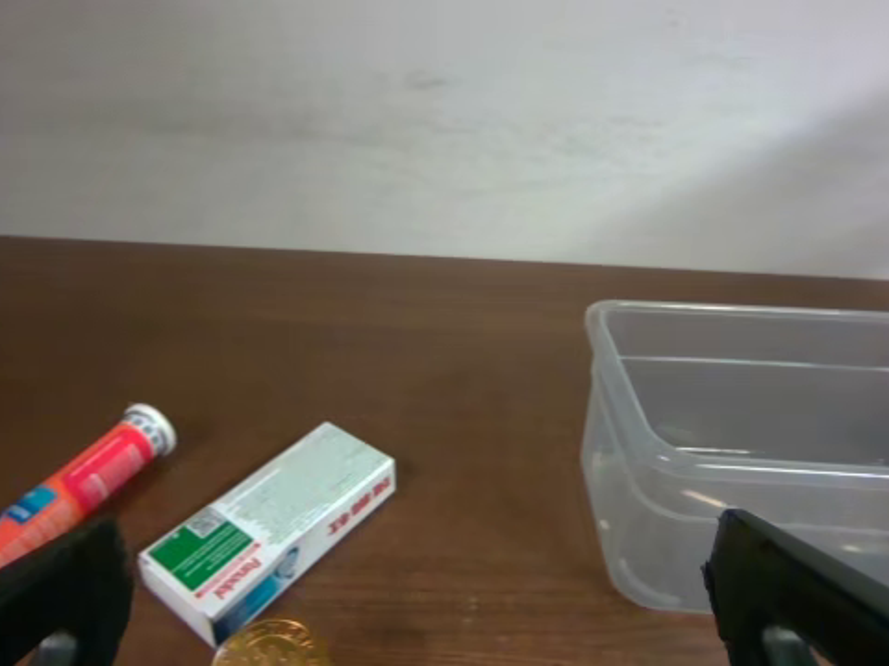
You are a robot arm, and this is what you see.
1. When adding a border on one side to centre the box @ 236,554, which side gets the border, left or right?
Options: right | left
left
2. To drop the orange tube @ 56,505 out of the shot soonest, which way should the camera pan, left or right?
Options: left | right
right
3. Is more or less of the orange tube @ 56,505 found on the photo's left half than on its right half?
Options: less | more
more
